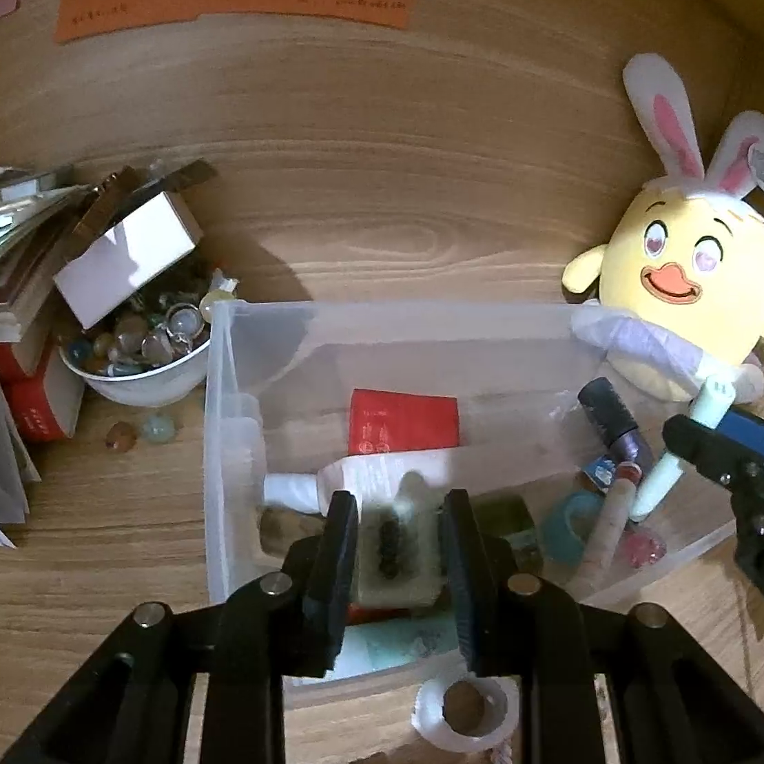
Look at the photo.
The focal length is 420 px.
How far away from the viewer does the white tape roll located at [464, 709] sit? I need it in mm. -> Estimated at 143 mm.
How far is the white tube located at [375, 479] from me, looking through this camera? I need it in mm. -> Depth: 188 mm.
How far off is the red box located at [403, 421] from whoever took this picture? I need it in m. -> Roughly 0.210 m from the viewpoint.
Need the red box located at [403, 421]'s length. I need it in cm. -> Approximately 5.6 cm.
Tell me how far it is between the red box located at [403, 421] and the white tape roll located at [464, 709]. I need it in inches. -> 5.5 in
